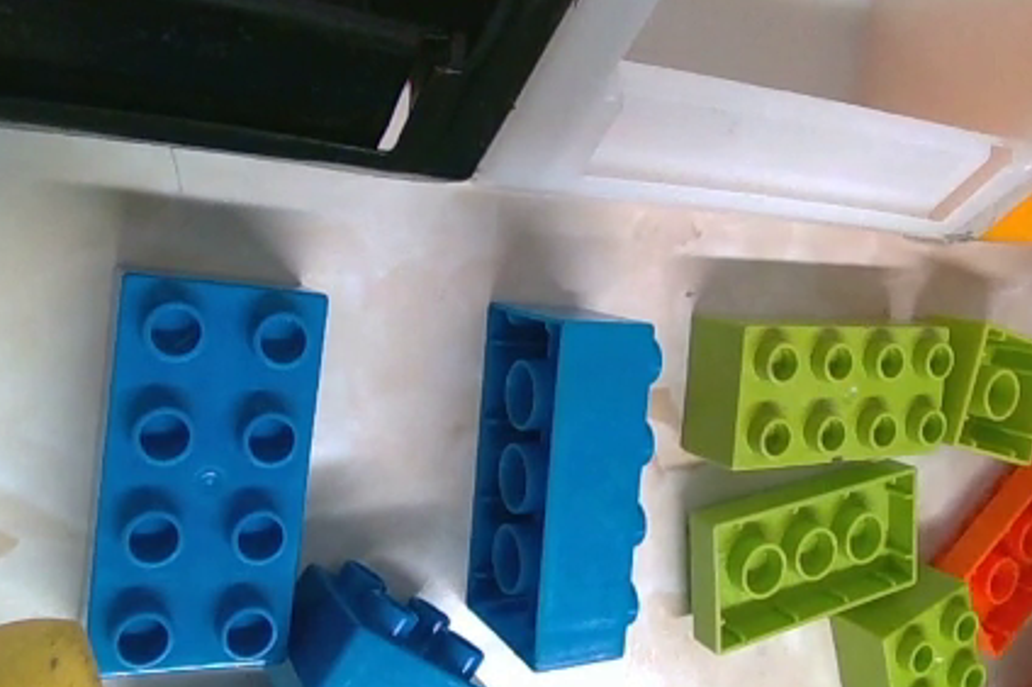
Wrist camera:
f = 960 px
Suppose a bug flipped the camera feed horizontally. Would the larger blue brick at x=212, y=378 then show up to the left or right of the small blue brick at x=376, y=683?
Right.

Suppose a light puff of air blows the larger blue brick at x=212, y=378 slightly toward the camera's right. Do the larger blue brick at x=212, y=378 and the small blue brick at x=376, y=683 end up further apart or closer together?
Closer together.

